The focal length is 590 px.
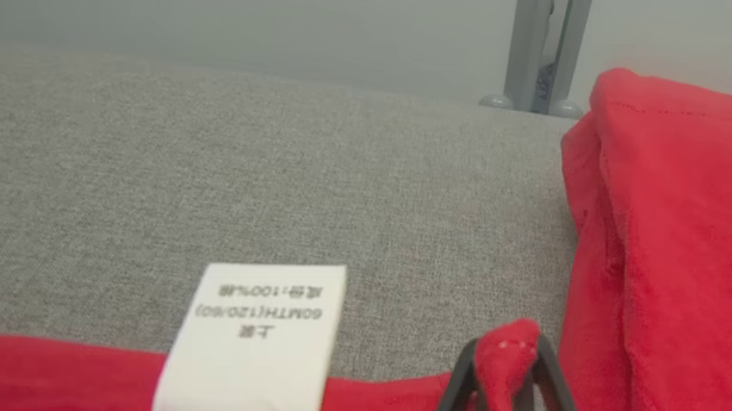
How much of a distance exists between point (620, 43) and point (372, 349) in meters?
0.52

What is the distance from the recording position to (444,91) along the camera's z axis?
0.65 meters

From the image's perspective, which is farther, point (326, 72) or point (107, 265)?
point (326, 72)

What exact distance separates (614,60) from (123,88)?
465mm

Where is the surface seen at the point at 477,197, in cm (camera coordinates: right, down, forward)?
(4.8, -0.4, 25.5)

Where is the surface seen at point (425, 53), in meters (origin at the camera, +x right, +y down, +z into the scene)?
(0.062, -0.153, 0.627)

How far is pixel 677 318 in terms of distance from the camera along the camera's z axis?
0.453 feet

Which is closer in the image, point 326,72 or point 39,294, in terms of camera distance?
point 39,294

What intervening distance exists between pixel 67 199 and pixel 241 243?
0.07 metres

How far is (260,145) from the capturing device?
286mm

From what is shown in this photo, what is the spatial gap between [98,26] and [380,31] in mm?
282

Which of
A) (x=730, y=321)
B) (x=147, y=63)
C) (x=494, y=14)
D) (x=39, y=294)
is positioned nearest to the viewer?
(x=730, y=321)

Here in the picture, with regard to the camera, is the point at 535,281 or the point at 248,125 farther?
the point at 248,125

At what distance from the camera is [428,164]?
277 mm

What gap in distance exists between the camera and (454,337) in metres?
0.19

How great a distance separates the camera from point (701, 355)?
132 millimetres

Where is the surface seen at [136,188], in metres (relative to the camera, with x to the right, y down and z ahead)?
(-0.087, -0.005, 0.256)

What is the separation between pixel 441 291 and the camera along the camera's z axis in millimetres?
206

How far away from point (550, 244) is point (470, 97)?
1.429 feet

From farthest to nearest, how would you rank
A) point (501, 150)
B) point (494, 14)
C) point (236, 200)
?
point (494, 14), point (501, 150), point (236, 200)

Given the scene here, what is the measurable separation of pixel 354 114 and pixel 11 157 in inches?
5.72

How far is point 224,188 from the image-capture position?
0.843 feet

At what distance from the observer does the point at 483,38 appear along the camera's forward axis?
60.8 cm
